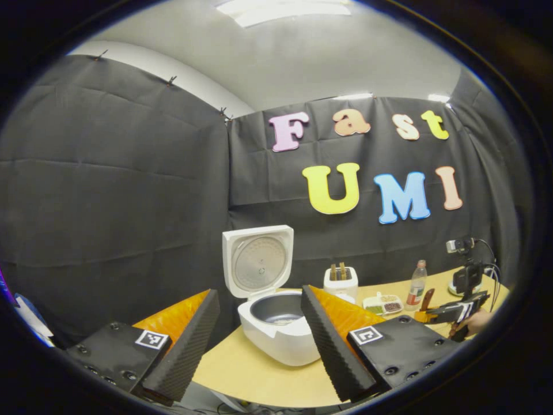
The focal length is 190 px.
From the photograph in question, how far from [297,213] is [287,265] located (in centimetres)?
48.7

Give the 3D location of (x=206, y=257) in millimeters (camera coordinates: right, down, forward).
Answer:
(-402, 331, 977)

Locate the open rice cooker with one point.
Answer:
(280,328)

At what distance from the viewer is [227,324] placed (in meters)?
0.998

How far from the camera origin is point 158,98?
718 mm

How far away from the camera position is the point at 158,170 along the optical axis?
2.444 ft

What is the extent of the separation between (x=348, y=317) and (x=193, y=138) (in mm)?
1230

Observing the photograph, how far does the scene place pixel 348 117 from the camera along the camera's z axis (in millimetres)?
1068

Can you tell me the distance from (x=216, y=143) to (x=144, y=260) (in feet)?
3.388

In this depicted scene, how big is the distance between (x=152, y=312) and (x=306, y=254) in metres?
0.890

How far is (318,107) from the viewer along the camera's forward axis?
1.163m

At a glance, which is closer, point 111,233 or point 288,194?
point 111,233

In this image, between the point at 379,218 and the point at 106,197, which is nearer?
the point at 106,197

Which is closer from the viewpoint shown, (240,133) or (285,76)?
(240,133)

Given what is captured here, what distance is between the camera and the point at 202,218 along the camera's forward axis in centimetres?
101.2

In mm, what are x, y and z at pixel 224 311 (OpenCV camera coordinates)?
(-323, 787, 1006)

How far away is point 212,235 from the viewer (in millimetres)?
1067

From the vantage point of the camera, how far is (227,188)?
1282mm
